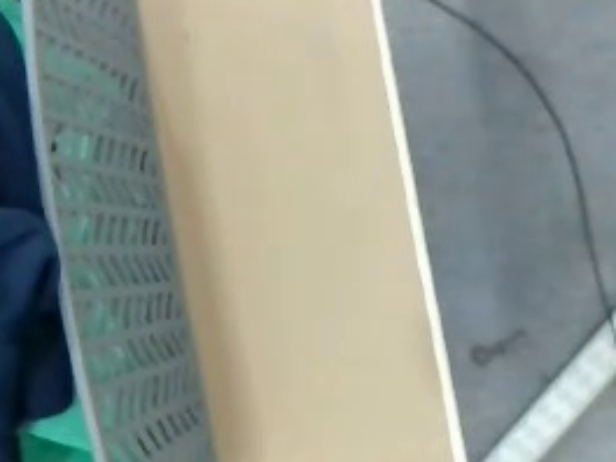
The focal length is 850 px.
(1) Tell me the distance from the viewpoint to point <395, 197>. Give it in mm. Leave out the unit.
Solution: 389
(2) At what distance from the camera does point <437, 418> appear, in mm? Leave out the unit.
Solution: 381
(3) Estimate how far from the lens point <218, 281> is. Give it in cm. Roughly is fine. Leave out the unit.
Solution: 41
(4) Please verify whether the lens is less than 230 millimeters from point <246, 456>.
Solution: no
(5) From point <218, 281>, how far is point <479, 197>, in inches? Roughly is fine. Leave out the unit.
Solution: 36
